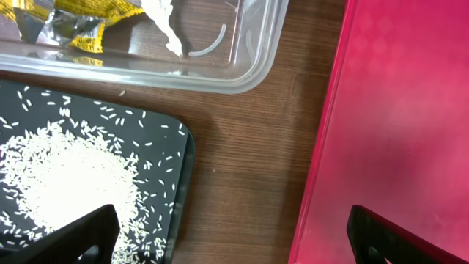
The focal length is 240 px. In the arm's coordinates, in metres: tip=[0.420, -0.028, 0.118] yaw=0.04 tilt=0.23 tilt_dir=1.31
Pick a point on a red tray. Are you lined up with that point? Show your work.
Red tray: pixel (390, 163)
Going straight down, the gripper lands at: (224, 137)
Error right in the image: about 0.170 m
Error up in the image: about -0.029 m
Image right, in the arm's axes = (cos(yaw), sin(yaw)) = (cos(0.04), sin(0.04)) = (0.999, 0.040)
Image up, in the arm's axes = (-sin(yaw), cos(yaw)) = (-0.040, 0.999)
Move = error right * image right + error up * image up = 0.170 * (0.999, 0.040) + (-0.029) * (-0.040, 0.999) = (0.171, -0.022) m
Target = tip + move = (0.420, -0.028) + (0.171, -0.022) = (0.591, -0.050) m
Distance to move = sqrt(0.171^2 + (-0.022)^2) = 0.172 m
Lined up (within 0.02 m)? 0.172 >= 0.02, so no
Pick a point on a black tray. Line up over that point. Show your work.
Black tray: pixel (171, 138)
Going straight down, the gripper lands at: (224, 137)
Error right in the image: about -0.046 m
Error up in the image: about 0.000 m
Image right, in the arm's axes = (cos(yaw), sin(yaw)) = (cos(0.04), sin(0.04)) = (0.999, 0.040)
Image up, in the arm's axes = (-sin(yaw), cos(yaw)) = (-0.040, 0.999)
Move = error right * image right + error up * image up = -0.046 * (0.999, 0.040) + 0.000 * (-0.040, 0.999) = (-0.046, -0.002) m
Target = tip + move = (0.420, -0.028) + (-0.046, -0.002) = (0.374, -0.030) m
Distance to move = sqrt((-0.046)^2 + (-0.002)^2) = 0.046 m
Lined up before moving (within 0.02 m)? 0.046 >= 0.02, so no
